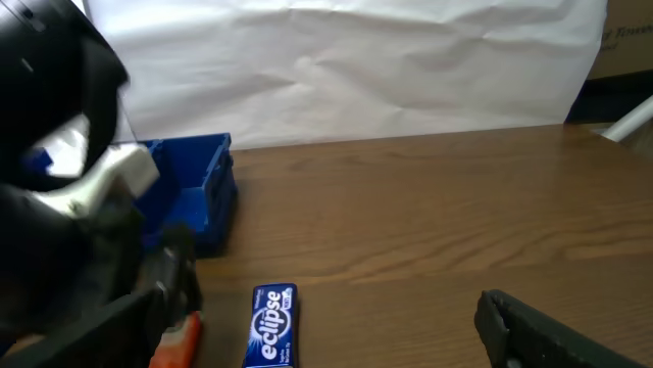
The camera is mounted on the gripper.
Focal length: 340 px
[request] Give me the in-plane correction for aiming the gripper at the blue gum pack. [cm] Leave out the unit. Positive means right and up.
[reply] [-4.1, -13.8]
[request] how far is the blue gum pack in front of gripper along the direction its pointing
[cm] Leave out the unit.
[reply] 9.8
